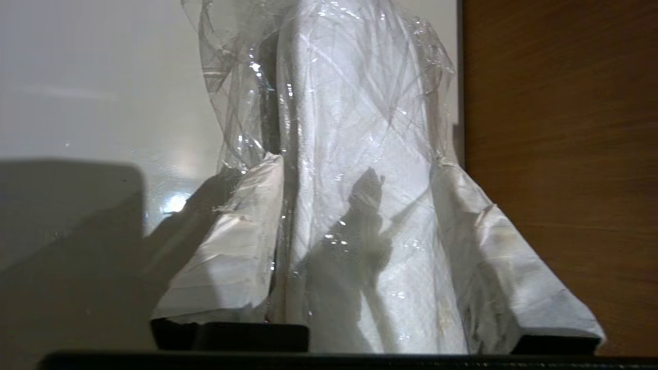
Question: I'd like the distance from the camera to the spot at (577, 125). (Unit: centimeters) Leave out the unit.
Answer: 21.3

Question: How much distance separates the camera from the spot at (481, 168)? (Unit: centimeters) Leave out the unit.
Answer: 28.4

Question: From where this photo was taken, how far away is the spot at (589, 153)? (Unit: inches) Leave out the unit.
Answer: 8.1

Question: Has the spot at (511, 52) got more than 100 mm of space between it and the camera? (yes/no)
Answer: Yes

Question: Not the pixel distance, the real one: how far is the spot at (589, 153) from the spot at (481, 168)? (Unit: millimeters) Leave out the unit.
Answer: 85

